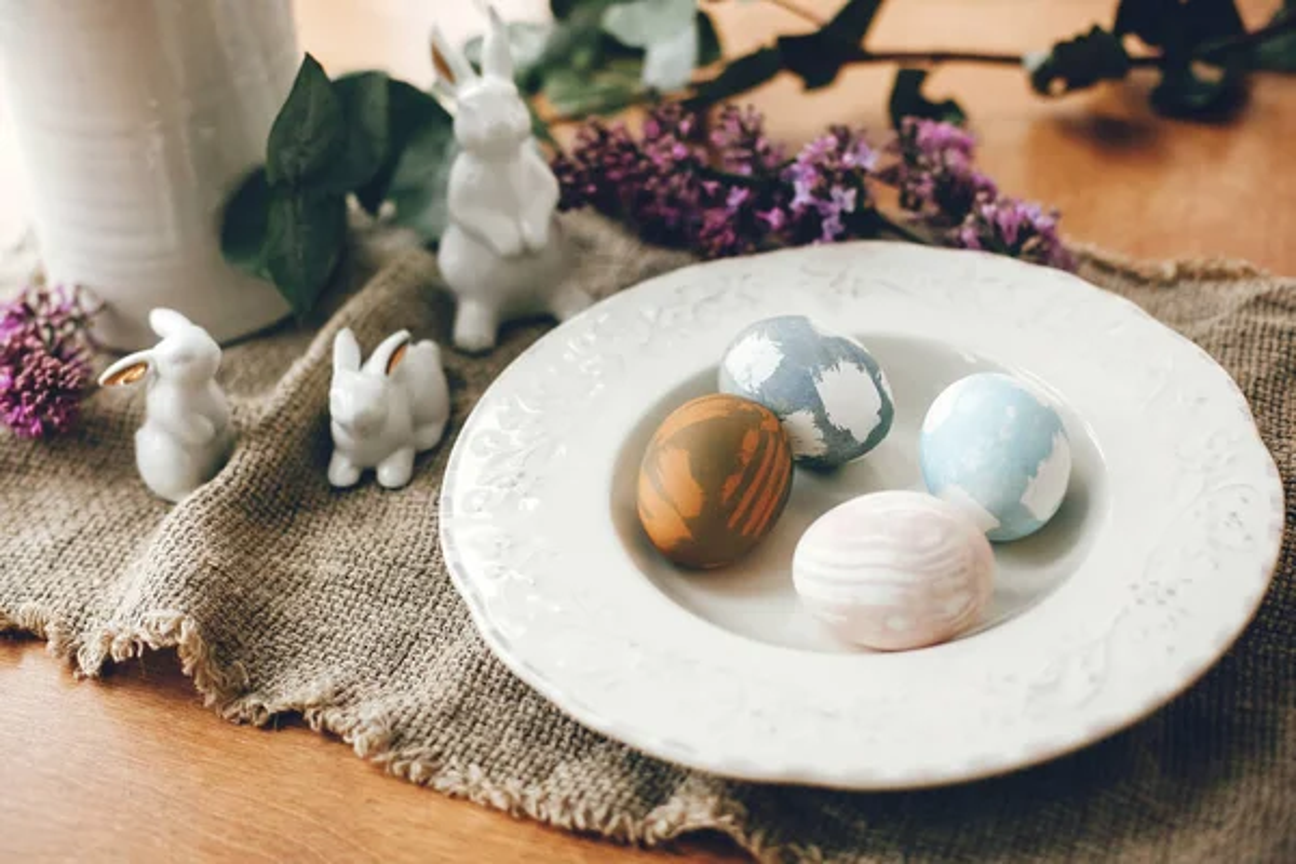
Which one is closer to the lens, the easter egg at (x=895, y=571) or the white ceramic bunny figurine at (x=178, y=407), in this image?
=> the easter egg
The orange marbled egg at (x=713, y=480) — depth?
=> around 0.575 m
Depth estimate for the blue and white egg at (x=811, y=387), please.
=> around 0.609 m
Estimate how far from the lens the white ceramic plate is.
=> around 0.587 m
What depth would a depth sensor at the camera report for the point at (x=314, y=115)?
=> around 0.698 m
